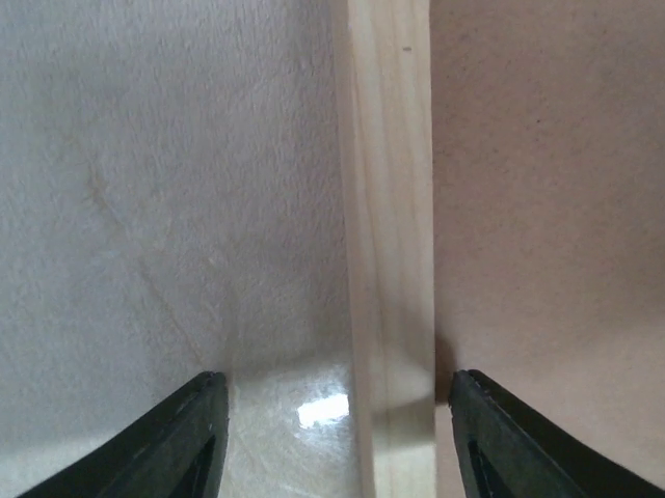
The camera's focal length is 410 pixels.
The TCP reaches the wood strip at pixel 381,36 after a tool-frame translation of 0.007m to the right, 0.075m up and 0.012m forward.
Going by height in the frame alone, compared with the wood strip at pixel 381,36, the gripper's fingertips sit lower.
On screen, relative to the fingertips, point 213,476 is lower.
